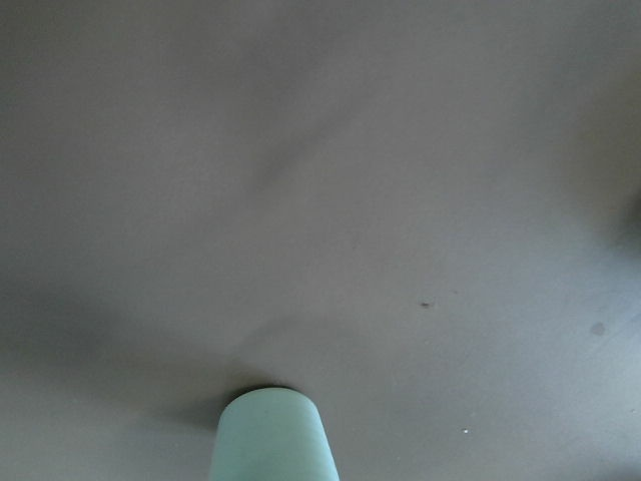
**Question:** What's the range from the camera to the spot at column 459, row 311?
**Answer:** 0.245 metres

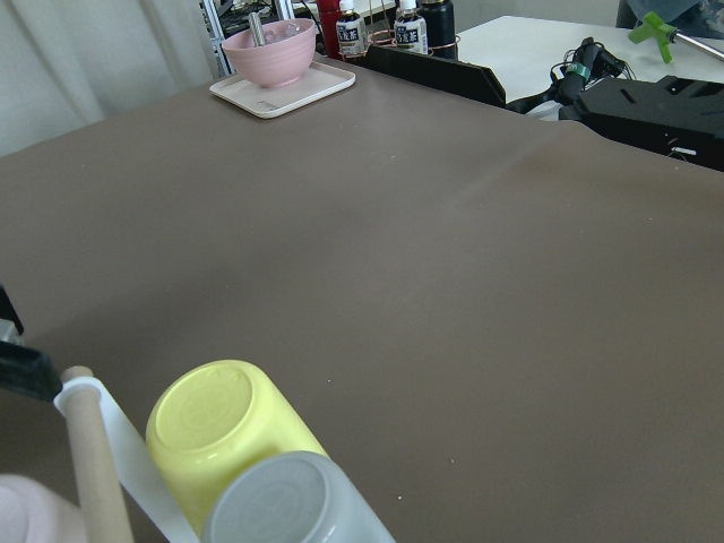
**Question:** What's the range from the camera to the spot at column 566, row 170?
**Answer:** 0.627 metres

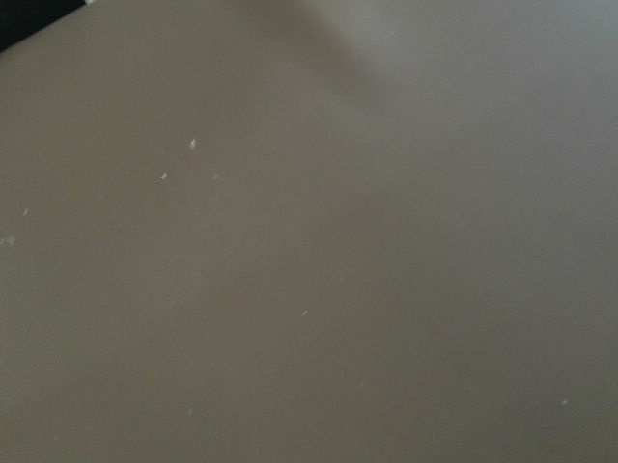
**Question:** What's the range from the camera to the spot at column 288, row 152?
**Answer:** 0.346 metres

